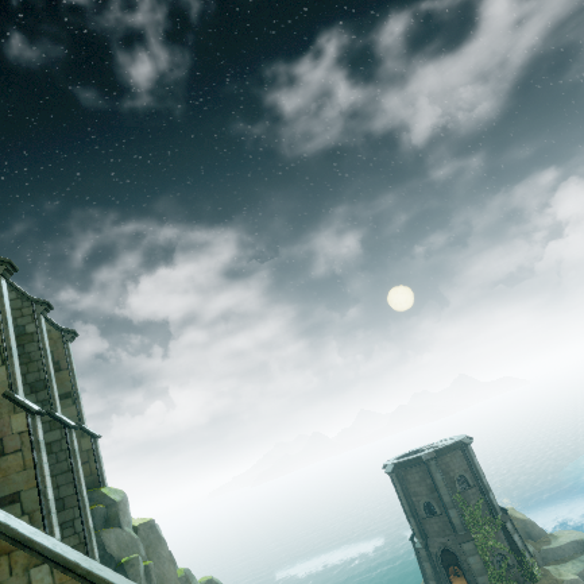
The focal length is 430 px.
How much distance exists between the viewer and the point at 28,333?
2007 centimetres

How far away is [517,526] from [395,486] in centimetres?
993

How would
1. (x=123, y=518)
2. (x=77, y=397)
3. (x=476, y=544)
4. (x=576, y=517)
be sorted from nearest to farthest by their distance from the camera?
(x=123, y=518) → (x=77, y=397) → (x=476, y=544) → (x=576, y=517)

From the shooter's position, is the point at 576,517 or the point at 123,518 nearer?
the point at 123,518

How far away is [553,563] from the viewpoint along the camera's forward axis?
3081cm

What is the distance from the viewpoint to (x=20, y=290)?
20.8 meters

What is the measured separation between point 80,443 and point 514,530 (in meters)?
29.3

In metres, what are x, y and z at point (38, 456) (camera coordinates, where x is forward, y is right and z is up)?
(14.40, -8.90, -5.82)

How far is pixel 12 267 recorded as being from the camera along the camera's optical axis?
17363 millimetres

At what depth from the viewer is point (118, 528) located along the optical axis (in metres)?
20.1

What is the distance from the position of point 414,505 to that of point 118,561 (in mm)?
21462

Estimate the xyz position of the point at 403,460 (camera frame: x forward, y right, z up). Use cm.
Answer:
(3169, 824, -1269)

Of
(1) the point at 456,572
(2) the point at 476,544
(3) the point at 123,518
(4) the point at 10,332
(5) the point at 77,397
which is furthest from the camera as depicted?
(1) the point at 456,572

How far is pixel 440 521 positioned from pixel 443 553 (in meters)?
2.21

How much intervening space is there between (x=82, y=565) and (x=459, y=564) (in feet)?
92.4

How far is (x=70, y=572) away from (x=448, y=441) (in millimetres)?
30657

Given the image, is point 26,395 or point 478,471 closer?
point 26,395

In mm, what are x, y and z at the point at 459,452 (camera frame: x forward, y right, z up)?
(31777, 12297, -12050)

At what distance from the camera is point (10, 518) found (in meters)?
10.4

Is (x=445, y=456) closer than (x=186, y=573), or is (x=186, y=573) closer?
(x=186, y=573)

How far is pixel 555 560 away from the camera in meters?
31.0

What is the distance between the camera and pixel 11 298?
20630 mm

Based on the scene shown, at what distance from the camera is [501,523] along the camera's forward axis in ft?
97.3
